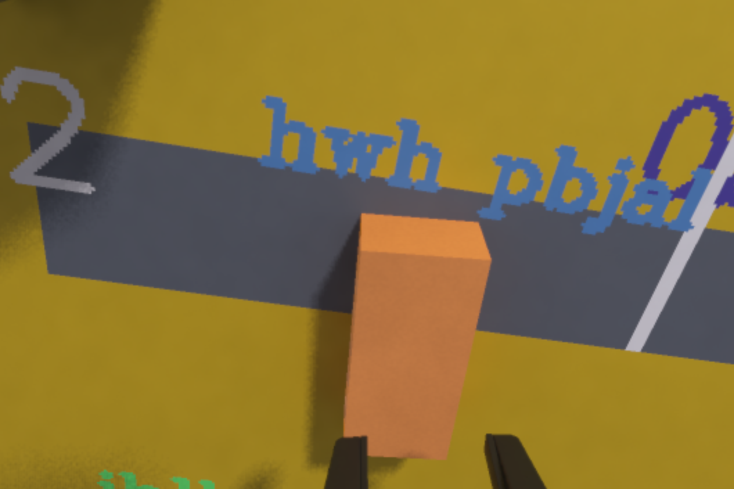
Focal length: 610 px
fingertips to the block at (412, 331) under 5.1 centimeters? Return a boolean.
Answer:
true
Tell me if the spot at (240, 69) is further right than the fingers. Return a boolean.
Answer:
false
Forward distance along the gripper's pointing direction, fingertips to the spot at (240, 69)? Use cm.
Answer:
That'd be 3 centimeters.
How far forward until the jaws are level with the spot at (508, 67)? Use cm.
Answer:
3 centimeters.
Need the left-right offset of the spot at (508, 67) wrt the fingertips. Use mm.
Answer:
Best guess: 14 millimeters right.
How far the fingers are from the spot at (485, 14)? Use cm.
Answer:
Estimated at 7 centimeters.
